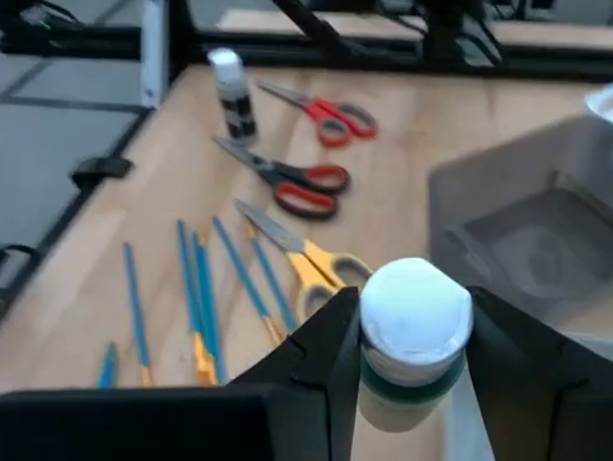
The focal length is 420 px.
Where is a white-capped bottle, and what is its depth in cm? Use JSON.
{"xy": [227, 63], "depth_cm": 40.8}
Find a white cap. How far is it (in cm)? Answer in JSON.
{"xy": [414, 302], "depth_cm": 9.8}
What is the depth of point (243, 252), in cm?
37.7
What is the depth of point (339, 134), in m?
0.493
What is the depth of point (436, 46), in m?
0.558
